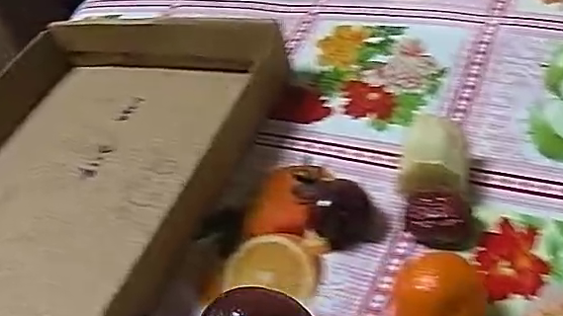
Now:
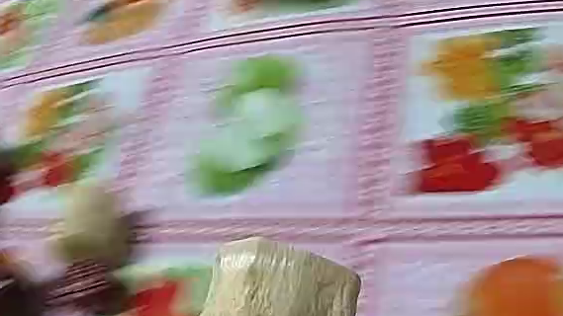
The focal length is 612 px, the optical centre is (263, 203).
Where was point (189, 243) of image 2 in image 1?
[533, 197]
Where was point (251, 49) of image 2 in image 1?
out of view
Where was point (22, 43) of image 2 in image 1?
out of view
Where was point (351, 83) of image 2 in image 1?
out of view
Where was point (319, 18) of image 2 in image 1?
out of view
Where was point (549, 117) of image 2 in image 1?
out of view
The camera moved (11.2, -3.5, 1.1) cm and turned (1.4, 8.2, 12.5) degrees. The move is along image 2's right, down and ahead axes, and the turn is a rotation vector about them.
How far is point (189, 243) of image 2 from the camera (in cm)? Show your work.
In image 1: (533, 197)
Lens distortion: too large to triangulate
Depth ≈ 25.5 cm
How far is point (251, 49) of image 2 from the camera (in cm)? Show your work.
In image 1: out of view, so can't triangulate
Depth ≈ 32.0 cm
